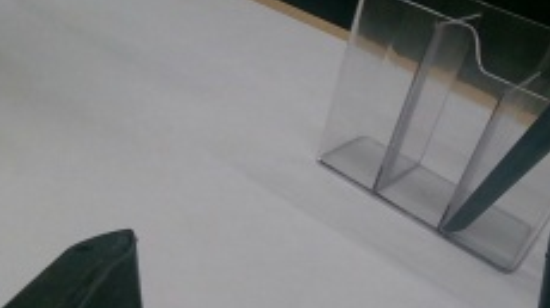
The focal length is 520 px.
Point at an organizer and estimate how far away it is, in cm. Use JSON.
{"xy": [453, 70], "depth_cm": 23.5}
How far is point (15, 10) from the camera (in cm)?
38.8
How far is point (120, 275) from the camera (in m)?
0.08
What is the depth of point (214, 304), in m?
0.20
